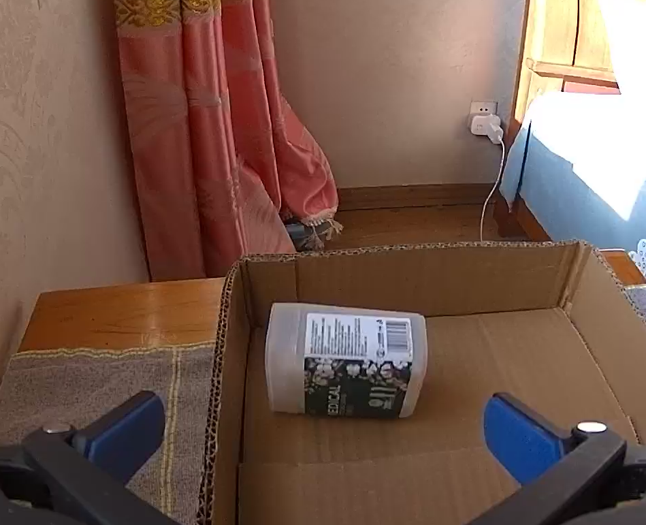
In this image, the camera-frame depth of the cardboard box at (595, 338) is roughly 0.32 meters.
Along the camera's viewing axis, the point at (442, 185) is 1.52 meters out.
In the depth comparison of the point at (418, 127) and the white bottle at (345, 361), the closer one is the white bottle at (345, 361).
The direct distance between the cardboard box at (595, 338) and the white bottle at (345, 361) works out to 0.19 meters.
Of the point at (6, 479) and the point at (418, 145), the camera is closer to the point at (6, 479).
